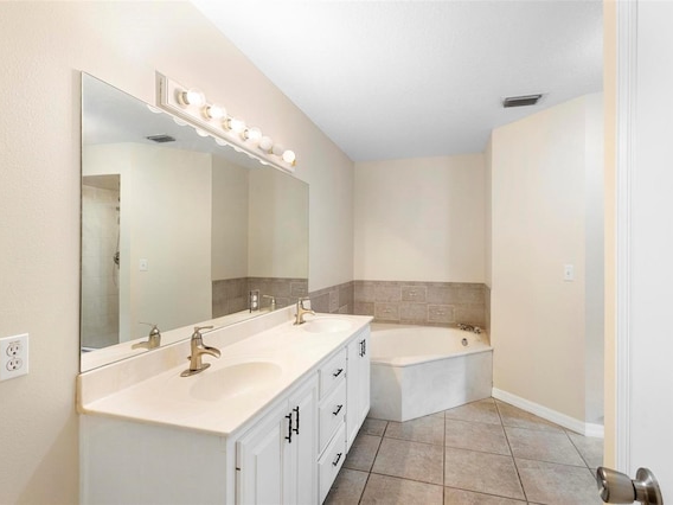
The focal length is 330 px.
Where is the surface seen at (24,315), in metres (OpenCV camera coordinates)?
(-0.88, 0.18, 0.96)

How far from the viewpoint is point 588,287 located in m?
2.35

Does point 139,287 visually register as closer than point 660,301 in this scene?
No

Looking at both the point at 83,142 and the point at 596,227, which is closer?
the point at 83,142

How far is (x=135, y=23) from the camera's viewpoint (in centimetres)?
128

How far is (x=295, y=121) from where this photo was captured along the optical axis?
8.32 ft

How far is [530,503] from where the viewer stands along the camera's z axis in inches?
68.0

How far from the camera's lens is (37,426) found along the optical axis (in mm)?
986

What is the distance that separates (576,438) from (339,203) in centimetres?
281

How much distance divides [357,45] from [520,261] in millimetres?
2161

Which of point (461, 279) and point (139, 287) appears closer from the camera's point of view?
point (139, 287)

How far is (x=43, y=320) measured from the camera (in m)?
1.01

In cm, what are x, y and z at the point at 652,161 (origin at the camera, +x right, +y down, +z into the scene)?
(49, -14, 50)

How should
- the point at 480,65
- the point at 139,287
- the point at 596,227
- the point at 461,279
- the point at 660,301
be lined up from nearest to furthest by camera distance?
1. the point at 660,301
2. the point at 139,287
3. the point at 480,65
4. the point at 596,227
5. the point at 461,279

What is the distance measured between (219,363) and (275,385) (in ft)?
1.30

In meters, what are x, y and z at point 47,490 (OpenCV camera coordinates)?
(-0.86, 0.71, 1.02)

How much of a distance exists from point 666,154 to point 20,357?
1.51m

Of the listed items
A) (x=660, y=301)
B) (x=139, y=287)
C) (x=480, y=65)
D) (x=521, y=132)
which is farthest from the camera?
(x=521, y=132)

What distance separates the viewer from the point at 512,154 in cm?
286

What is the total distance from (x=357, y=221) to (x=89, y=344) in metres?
3.20

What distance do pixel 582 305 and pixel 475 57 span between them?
1.90 m

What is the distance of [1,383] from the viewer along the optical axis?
91 centimetres

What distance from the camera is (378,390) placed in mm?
2694
